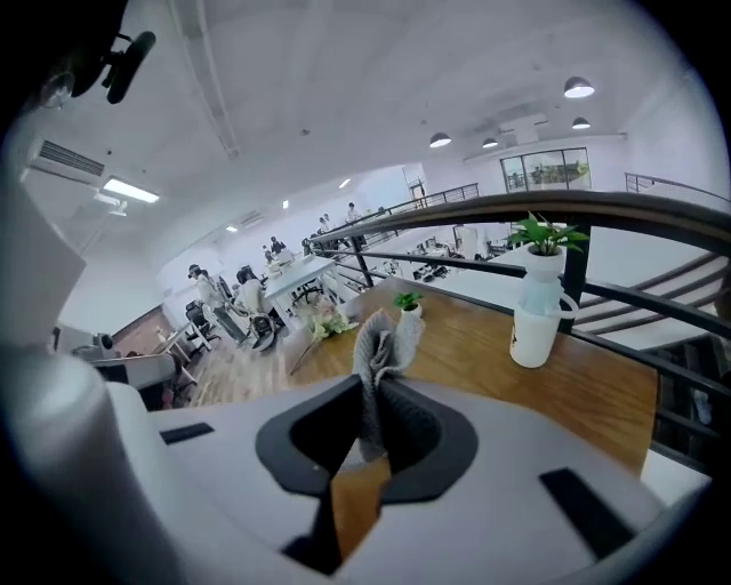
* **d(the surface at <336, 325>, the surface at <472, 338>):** 44.4 centimetres
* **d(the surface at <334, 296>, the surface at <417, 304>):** 244.7 centimetres
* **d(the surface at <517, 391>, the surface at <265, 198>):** 416.5 centimetres
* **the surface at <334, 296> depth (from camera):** 284.5 centimetres
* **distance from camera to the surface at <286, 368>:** 52.3 centimetres
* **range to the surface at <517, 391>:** 22.5 centimetres
